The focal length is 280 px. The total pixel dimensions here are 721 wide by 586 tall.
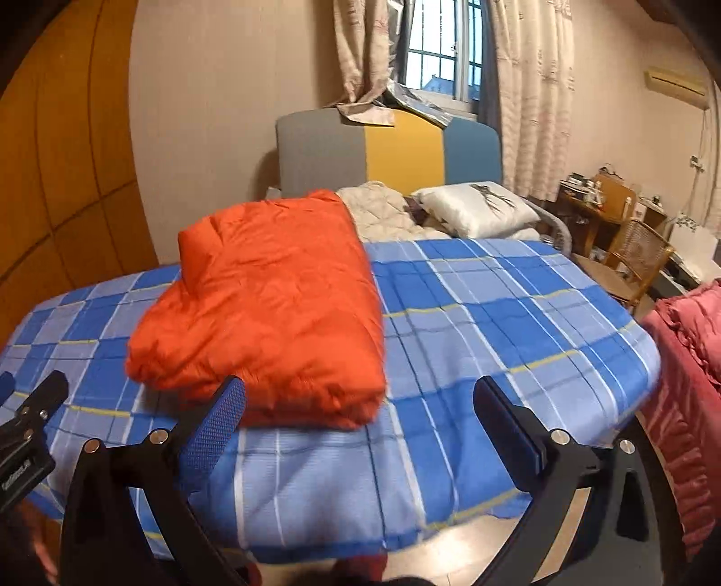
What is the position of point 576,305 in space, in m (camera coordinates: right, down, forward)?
(0.472, 0.009, 0.474)

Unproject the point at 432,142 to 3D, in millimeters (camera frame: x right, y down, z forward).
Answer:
(341, -758, 1134)

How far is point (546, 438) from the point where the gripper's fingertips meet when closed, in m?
0.086

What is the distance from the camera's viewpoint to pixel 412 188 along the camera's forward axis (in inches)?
47.29

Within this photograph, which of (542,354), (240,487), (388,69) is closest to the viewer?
(240,487)

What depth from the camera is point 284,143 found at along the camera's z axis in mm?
1031

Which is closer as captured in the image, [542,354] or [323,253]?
[323,253]

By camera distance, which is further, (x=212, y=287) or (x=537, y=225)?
(x=537, y=225)

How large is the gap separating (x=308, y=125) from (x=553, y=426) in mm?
1287

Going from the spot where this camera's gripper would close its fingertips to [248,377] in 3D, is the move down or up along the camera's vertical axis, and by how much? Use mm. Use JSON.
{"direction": "down", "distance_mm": 23}

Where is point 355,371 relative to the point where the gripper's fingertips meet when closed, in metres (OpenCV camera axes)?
(-0.005, 0.020, 0.092)

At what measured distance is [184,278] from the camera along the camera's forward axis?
292 mm

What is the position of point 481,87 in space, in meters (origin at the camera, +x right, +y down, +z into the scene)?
(0.713, -1.258, 1.154)

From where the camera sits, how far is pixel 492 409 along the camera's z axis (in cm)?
9.4

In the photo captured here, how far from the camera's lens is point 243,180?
1351 millimetres

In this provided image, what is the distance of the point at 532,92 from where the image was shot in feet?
3.353

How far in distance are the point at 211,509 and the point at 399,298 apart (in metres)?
0.422

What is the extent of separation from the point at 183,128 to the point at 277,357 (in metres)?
1.614

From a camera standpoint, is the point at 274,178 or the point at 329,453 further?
the point at 274,178

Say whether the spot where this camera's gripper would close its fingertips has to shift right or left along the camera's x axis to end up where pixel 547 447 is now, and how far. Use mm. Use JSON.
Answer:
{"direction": "right", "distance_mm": 57}

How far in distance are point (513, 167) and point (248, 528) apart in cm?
179.7

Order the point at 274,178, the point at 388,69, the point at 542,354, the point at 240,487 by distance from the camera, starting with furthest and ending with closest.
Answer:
1. the point at 274,178
2. the point at 388,69
3. the point at 542,354
4. the point at 240,487

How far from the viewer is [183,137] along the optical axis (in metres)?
1.115

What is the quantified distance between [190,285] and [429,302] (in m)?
0.372

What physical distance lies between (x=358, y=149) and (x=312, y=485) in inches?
47.68

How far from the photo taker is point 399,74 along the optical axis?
3.604ft

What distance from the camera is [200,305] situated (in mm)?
225
